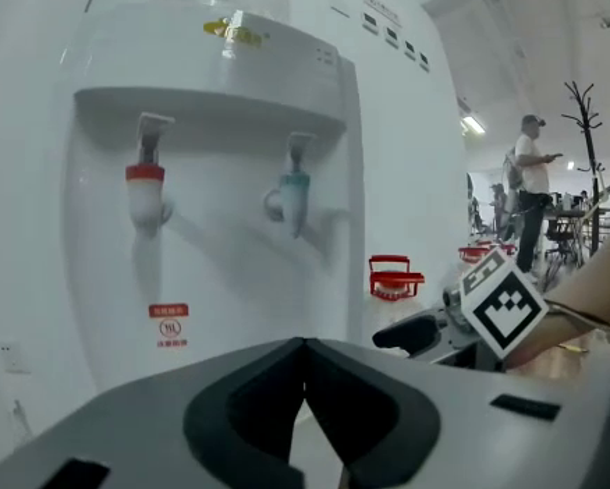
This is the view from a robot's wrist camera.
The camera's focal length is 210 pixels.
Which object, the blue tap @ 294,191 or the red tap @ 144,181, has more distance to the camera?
The blue tap is the farther one.

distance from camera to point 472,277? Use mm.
Close to 192 mm.

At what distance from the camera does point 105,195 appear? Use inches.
About 4.7 in.

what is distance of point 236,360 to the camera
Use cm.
The camera is 7.9 cm from point 236,360.

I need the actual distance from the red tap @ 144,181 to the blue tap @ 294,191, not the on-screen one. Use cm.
Straight line: 10.2 cm.

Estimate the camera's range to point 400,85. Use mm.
I'd estimate 697 mm.

